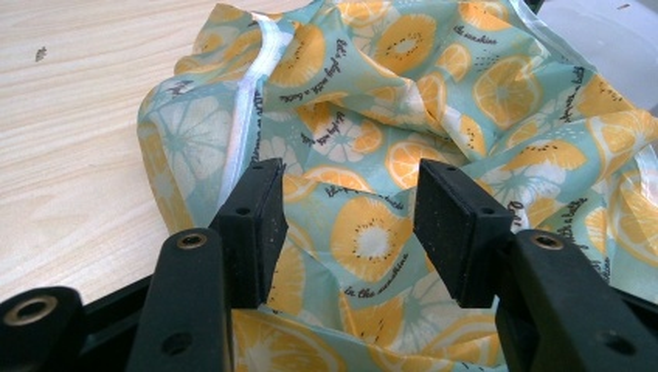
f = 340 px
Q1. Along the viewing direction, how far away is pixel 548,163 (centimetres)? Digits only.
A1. 15.4

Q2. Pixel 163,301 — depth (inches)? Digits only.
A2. 2.2

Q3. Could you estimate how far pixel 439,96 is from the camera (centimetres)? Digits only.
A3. 22.5

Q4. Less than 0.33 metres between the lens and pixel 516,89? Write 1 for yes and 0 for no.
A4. 1

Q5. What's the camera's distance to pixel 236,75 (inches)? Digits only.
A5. 5.1

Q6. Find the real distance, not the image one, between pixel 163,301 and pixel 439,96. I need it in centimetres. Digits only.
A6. 21.3

